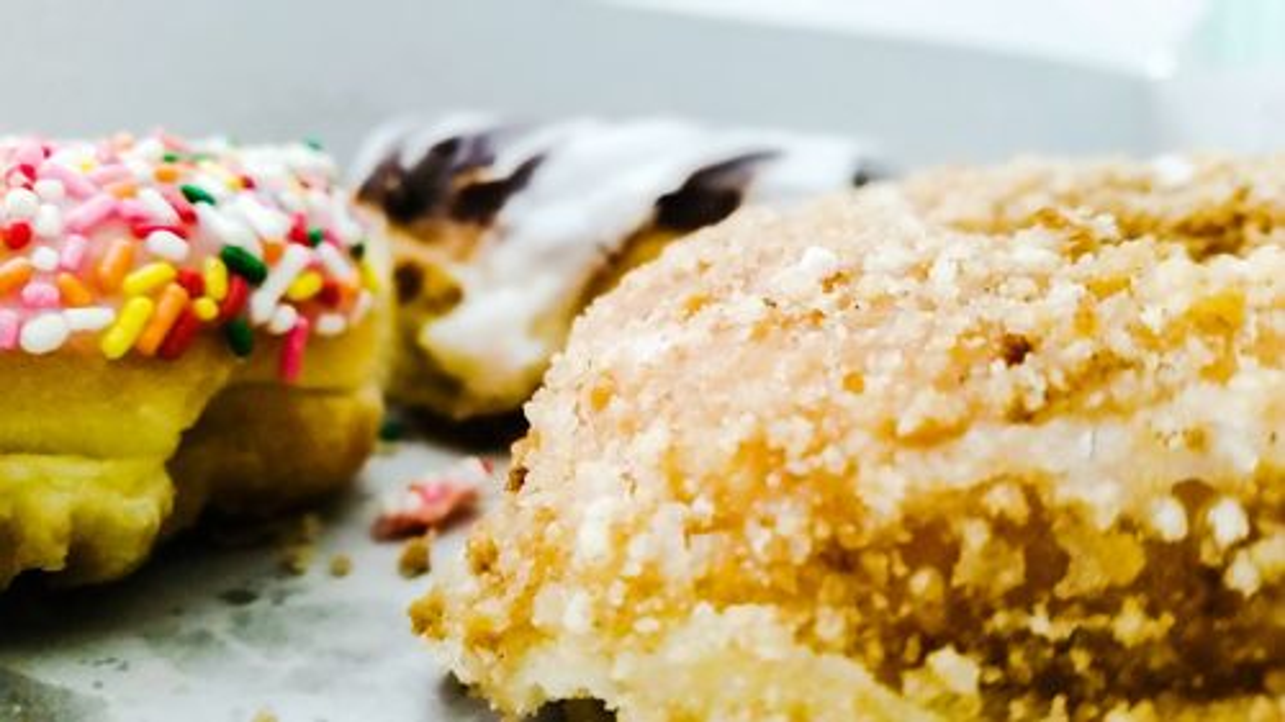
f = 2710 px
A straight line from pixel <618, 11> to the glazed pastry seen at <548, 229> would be 16.7 centimeters long.
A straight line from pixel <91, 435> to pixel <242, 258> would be 3.7 centimeters long.
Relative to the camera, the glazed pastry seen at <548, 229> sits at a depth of 48.1 centimeters.
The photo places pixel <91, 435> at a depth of 39.6 centimeters.
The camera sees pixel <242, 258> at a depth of 41.2 centimeters.
